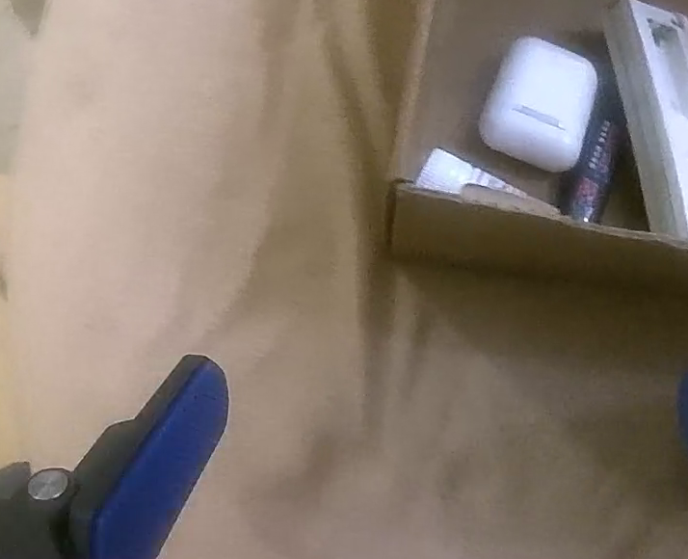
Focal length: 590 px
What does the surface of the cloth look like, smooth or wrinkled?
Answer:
Wrinkled, with soft folds
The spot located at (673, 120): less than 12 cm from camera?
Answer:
no
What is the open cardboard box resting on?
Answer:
A tan cloth
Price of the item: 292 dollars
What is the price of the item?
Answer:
292 dollars
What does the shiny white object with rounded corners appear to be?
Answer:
It looks like a case for wireless earbuds.
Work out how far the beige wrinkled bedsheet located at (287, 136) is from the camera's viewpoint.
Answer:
23.3 cm
